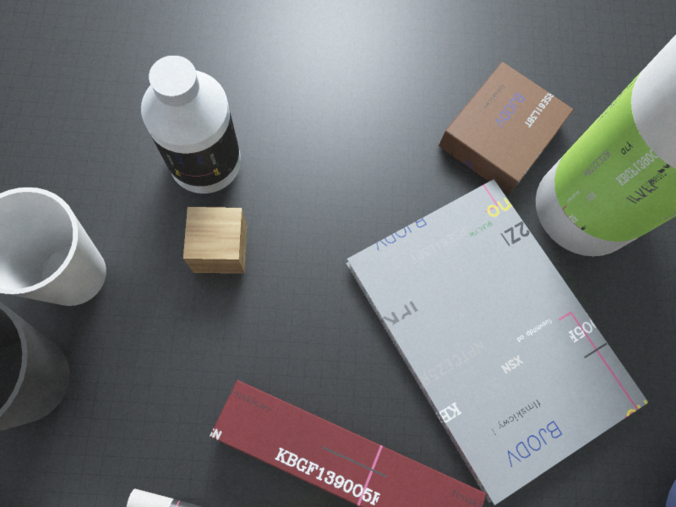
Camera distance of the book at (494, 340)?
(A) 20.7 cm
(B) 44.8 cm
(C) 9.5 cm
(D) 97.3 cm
(B) 44.8 cm
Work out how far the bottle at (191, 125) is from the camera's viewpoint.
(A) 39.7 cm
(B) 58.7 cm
(A) 39.7 cm
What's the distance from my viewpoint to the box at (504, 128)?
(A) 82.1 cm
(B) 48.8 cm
(B) 48.8 cm
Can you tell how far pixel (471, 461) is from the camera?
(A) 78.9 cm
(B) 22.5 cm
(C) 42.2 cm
(C) 42.2 cm
